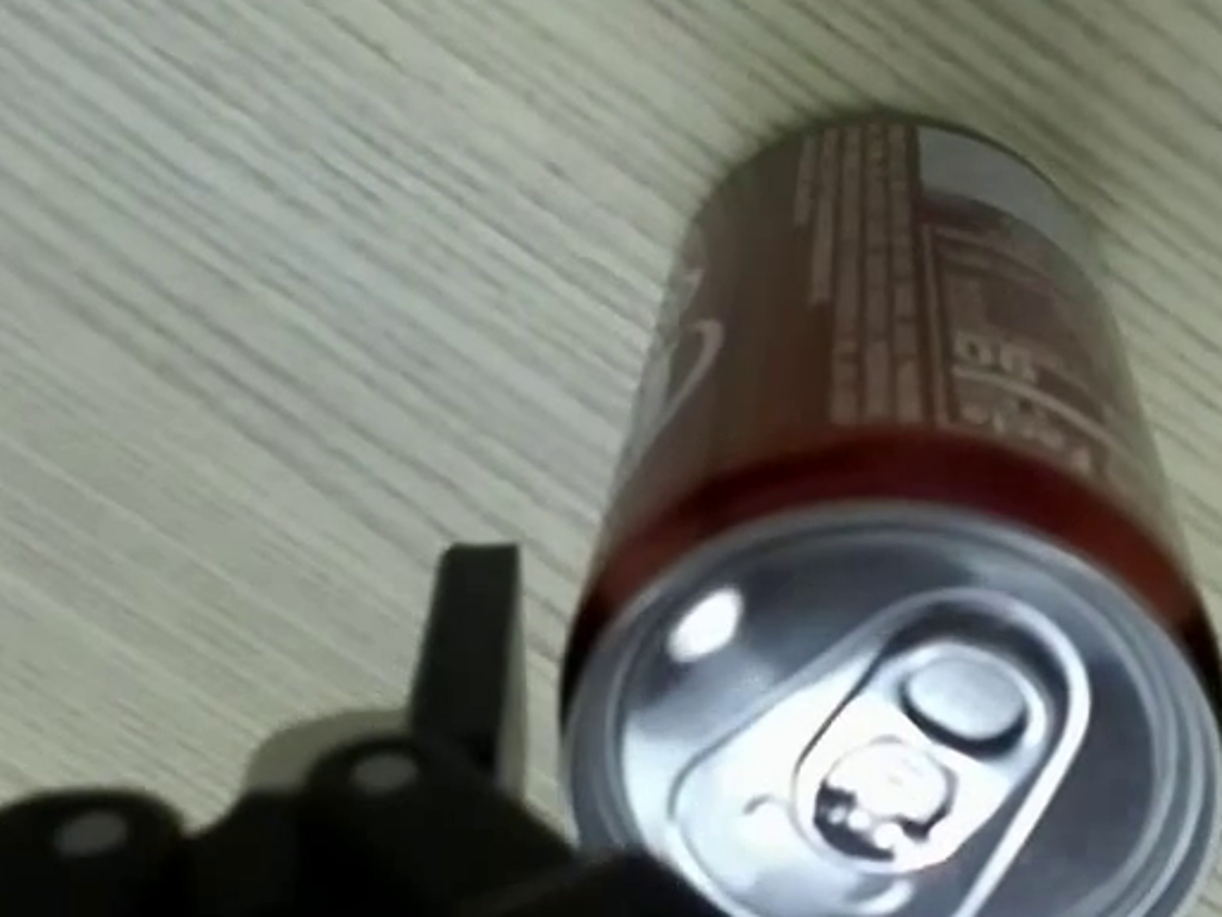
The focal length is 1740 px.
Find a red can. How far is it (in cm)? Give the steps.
Location: (896, 539)
Edges: (613, 483), (1215, 647)
Size in the image = √((1215 - 613)² + (647 - 483)²) = 624 px
Real size ≈ 5.2 cm
Distance from the camera = focal length × real size / size in the image = 1740 × 5.2 / 624 = 14.5 cm
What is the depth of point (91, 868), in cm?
10.5
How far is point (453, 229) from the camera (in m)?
0.238
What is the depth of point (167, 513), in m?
0.265
